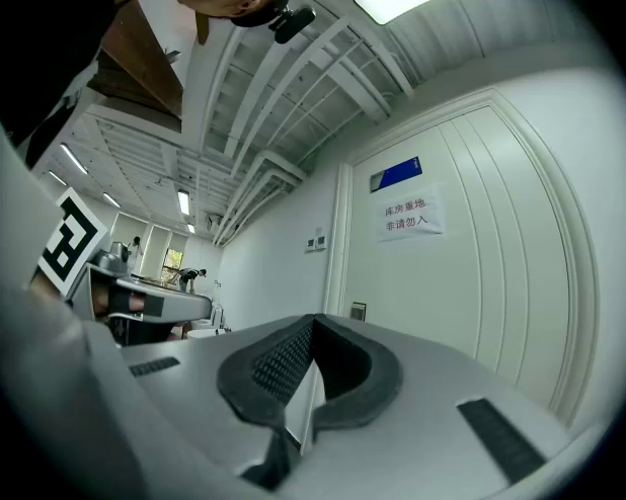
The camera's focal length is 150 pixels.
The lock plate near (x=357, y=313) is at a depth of 647 millimetres.
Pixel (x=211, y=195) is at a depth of 2514 millimetres.
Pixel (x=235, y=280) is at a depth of 2678 millimetres.
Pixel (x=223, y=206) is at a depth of 2929 millimetres.
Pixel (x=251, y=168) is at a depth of 1337 millimetres.
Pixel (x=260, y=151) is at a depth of 1174 millimetres.
